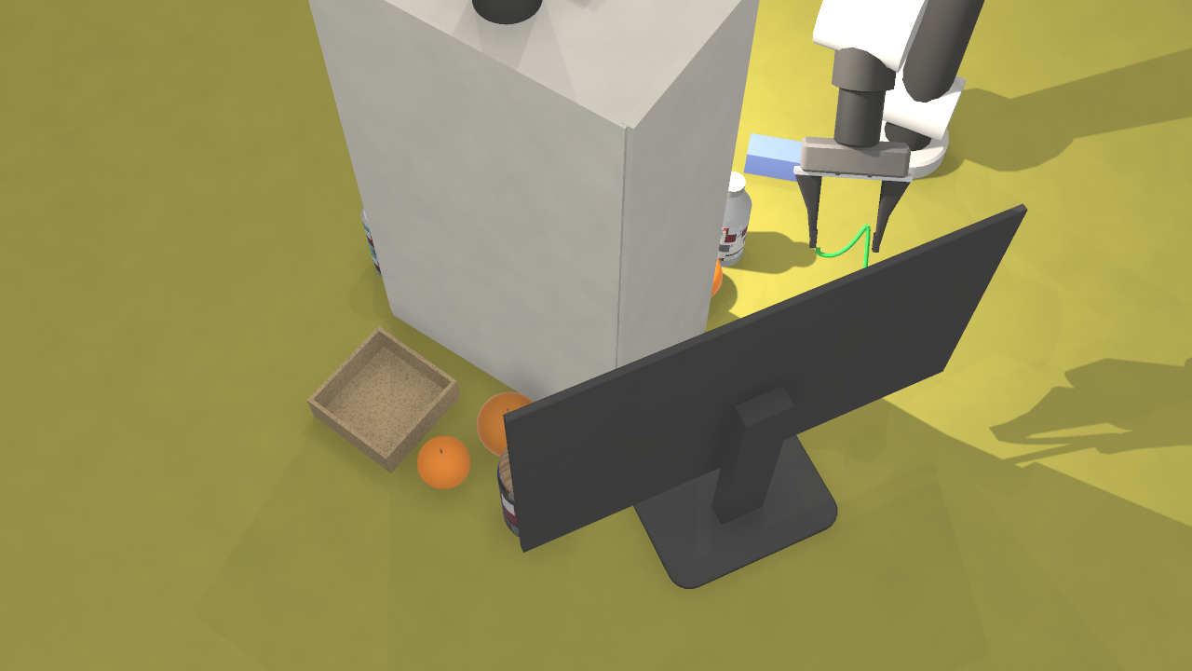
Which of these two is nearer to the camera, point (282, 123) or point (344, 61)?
point (344, 61)

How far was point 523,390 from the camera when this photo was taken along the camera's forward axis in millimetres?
1573

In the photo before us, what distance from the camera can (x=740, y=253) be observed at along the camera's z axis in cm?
167.3

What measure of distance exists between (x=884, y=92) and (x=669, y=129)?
35.0 cm

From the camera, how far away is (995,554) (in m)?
1.490

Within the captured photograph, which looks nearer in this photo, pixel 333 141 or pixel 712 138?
pixel 712 138

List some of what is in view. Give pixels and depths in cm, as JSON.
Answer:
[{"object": "tray", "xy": [385, 399], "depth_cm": 158.1}, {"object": "box", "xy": [773, 157], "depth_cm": 171.8}]

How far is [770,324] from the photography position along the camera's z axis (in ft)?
3.767

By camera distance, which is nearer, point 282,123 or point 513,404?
point 513,404

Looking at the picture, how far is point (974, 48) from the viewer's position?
6.136 feet

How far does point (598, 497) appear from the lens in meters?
1.320

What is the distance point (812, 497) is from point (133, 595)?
2.616 feet

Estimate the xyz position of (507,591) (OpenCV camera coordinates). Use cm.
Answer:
(-10.2, 29.5, 146.5)

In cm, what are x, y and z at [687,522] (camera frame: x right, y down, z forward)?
(10.8, 22.0, 149.7)

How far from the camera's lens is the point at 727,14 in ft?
3.508

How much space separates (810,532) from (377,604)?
509 mm

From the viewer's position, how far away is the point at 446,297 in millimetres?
1494

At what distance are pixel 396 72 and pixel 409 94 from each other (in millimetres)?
26
